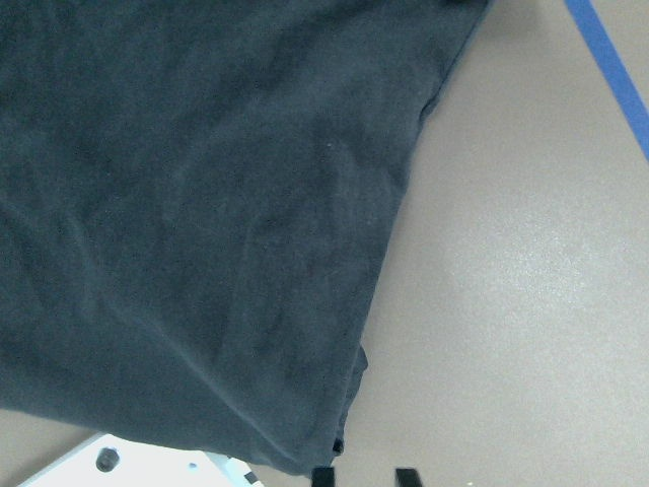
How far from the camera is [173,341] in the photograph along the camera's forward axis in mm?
224

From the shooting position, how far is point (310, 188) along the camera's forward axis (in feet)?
0.712

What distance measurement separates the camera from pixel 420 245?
230 mm

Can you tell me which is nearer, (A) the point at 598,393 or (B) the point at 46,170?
(B) the point at 46,170

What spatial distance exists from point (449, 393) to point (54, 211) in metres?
0.218

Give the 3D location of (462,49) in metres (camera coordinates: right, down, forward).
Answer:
(0.062, -0.087, 0.211)

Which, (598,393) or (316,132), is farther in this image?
(598,393)

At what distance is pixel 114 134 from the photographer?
22.0 cm

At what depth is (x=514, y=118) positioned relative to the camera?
21.8cm

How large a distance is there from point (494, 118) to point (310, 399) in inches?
6.24

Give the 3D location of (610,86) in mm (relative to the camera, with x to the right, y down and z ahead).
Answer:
(131, -72, 215)

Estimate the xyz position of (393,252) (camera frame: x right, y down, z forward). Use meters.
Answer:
(0.034, 0.005, 0.231)

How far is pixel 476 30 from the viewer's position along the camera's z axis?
0.688 ft

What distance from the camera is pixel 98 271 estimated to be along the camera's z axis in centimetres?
22.3

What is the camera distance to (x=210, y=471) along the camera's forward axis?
0.254m

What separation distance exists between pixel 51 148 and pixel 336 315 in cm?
15.6

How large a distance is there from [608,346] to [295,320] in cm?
16.2

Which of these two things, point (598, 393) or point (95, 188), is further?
point (598, 393)

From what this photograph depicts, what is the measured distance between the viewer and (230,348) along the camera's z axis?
0.223 m

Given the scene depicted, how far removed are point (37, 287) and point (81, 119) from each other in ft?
0.284

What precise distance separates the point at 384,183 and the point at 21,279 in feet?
0.607
